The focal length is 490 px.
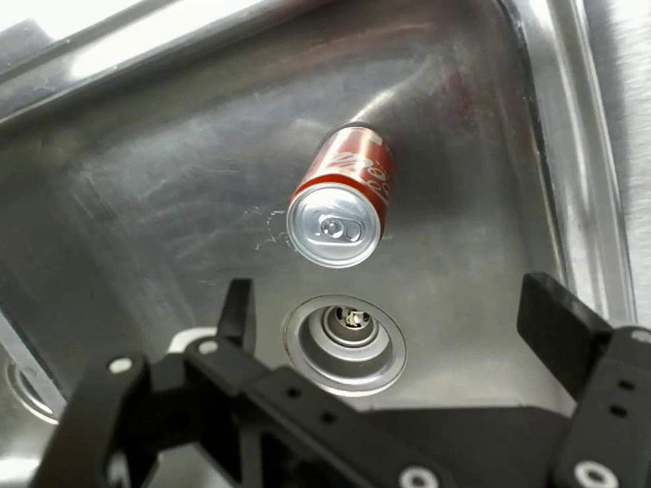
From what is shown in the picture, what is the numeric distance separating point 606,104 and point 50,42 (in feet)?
0.818

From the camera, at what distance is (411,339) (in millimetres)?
444

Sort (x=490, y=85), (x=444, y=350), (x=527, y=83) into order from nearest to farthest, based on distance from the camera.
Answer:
(x=527, y=83), (x=490, y=85), (x=444, y=350)

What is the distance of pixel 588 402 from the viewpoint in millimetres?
88

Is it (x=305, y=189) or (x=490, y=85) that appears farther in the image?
(x=490, y=85)

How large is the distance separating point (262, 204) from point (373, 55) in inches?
5.69

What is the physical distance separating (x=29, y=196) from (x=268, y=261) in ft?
0.645

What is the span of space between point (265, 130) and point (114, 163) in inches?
5.37

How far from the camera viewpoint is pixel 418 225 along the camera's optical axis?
1.262 feet

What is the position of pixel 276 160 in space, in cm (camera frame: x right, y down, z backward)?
(-3.8, -6.4, -38.0)

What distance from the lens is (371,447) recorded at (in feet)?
0.250

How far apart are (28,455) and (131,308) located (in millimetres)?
355

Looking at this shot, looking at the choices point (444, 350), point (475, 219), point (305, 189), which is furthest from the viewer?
point (444, 350)

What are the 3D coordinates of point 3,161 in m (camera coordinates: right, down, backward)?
(-0.229, -0.059, -0.337)

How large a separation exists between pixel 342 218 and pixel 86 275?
25.9 centimetres

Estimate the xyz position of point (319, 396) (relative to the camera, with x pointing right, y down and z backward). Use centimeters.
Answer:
(-0.1, 2.7, -8.9)

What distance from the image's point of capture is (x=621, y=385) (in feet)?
0.309

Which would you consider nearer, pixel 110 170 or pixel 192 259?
pixel 110 170

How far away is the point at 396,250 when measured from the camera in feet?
1.314

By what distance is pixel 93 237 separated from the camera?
1.392 ft

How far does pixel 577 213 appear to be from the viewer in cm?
22.8

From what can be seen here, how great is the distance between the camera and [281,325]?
467 mm

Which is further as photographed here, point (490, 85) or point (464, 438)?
point (490, 85)
